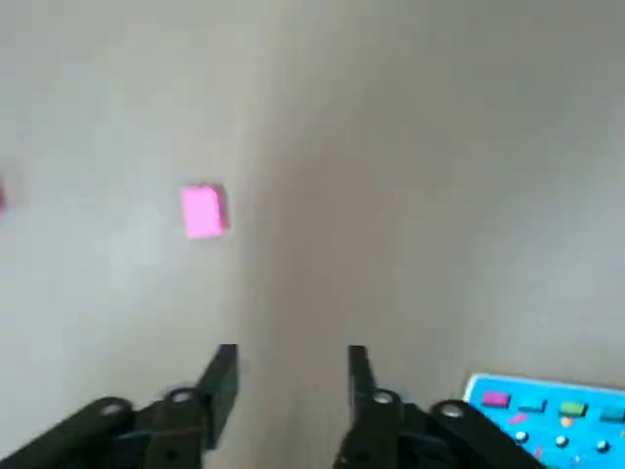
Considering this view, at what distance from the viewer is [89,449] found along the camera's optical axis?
92mm

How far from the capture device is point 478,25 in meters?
0.264

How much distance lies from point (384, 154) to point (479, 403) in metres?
0.225

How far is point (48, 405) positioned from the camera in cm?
30.3

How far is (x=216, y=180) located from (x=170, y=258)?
0.069 metres

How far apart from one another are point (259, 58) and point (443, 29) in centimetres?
13.1

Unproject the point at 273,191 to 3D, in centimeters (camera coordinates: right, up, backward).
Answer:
(-3.0, 3.5, -27.9)

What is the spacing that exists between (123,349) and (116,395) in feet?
0.136

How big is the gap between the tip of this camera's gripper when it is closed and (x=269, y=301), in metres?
0.143

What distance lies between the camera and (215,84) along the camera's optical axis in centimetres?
26.3

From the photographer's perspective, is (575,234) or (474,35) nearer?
(474,35)

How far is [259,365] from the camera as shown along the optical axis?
0.306 meters

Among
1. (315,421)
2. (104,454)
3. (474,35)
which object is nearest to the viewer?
(104,454)

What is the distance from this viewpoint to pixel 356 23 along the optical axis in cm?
26.0

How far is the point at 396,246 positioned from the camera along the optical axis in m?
0.293

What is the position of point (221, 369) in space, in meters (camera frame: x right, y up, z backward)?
(-0.031, -0.044, -0.127)

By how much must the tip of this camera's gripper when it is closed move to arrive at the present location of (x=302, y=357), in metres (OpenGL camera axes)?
(-0.001, -0.044, -0.151)

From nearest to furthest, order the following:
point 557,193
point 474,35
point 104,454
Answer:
point 104,454 < point 474,35 < point 557,193

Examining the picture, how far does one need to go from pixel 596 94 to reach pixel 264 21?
0.247 m

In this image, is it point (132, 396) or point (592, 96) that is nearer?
point (592, 96)

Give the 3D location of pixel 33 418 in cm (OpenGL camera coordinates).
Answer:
(-22.7, -14.5, -30.5)

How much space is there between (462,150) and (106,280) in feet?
0.934

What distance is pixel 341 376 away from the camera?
0.312m

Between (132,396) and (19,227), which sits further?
(132,396)

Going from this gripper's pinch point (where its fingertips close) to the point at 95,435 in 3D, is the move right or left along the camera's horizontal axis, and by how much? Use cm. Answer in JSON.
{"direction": "left", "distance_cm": 4.6}

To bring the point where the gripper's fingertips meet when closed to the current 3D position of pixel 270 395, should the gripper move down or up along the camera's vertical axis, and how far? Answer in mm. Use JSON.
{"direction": "down", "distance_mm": 78}

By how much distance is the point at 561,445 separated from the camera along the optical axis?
0.334 metres
